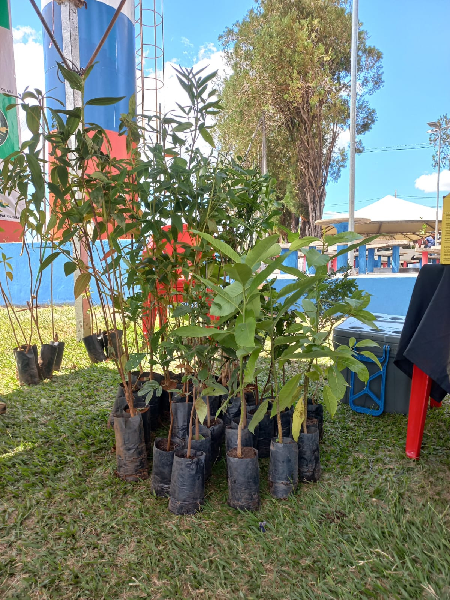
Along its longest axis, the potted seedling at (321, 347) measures 0.9m.
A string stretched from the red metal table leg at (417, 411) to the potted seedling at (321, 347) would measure 0.6m.
